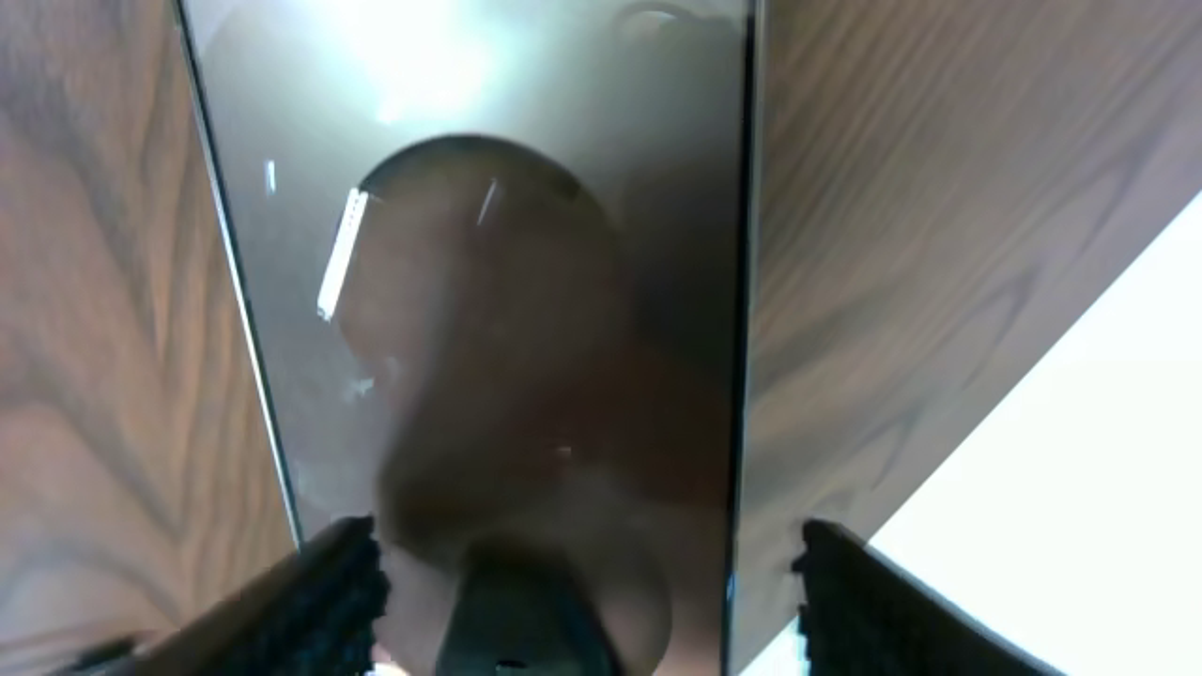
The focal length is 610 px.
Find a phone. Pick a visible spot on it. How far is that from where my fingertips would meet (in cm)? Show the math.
Where the fingertips would meet: at (599, 555), depth ≈ 9.5 cm
Phone: at (481, 153), depth ≈ 20.1 cm
Ahead = object depth − fingertip depth = 20.1 − 9.5 = 10.6 cm
Right of the fingertips ≈ -4.0 cm
Down from the fingertips ≈ -9.5 cm
Distance = √(ahead² + right² + down²) = √(10.6² + (-4.0)² + (-9.5)²) = 14.8 cm
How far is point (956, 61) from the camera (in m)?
0.24
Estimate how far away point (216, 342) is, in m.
0.22
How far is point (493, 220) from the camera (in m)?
0.22
